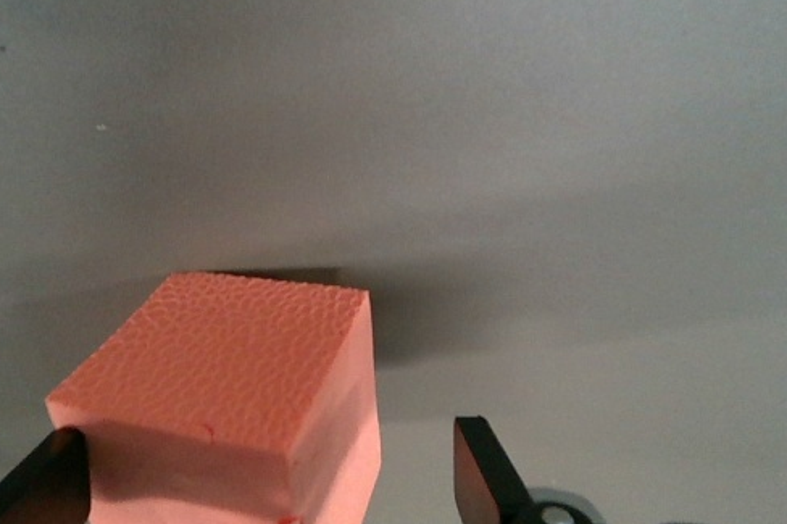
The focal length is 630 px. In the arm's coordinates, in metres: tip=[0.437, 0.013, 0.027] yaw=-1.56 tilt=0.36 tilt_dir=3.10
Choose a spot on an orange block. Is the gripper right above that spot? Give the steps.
Orange block: at (228, 357)
Spot straight below the gripper: (272, 431)
Gap right in the image: about -0.010 m
Gap up in the image: about 0.025 m
Image right, in the arm's axes = (cos(yaw), sin(yaw)) = (cos(-1.56), sin(-1.56)) = (0.011, -1.000)
Image up, in the arm's axes = (-sin(yaw), cos(yaw)) = (1.000, 0.011)
Move = gap right * image right + gap up * image up = -0.010 * (0.011, -1.000) + 0.025 * (1.000, 0.011) = (0.025, 0.010) m
New position = tip + move = (0.437, 0.013) + (0.025, 0.010) = (0.462, 0.023) m
Distance to move = sqrt(0.025^2 + 0.010^2) = 0.027 m
Lined up (within 0.02 m)? 0.027 >= 0.02, so no
